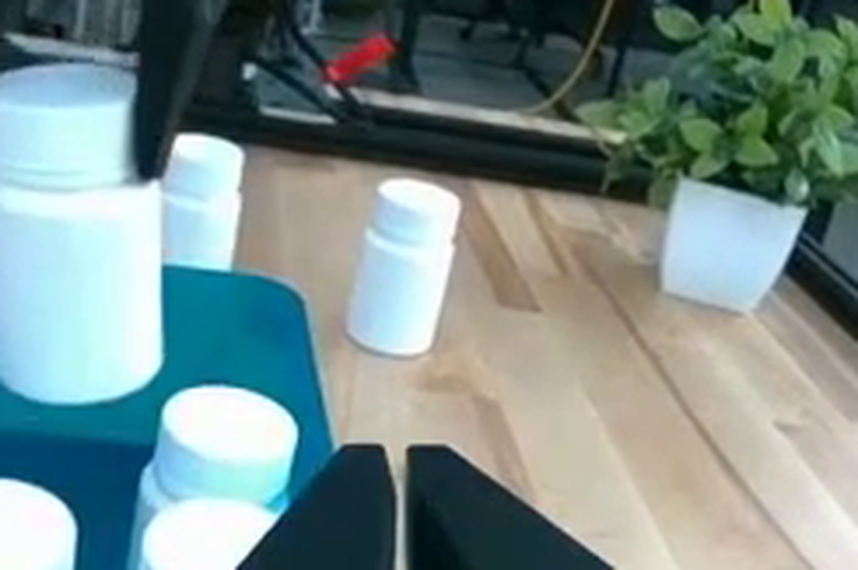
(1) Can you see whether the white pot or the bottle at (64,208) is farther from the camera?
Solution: The white pot, by depth.
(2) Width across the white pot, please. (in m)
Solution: My estimate is 0.062 m.
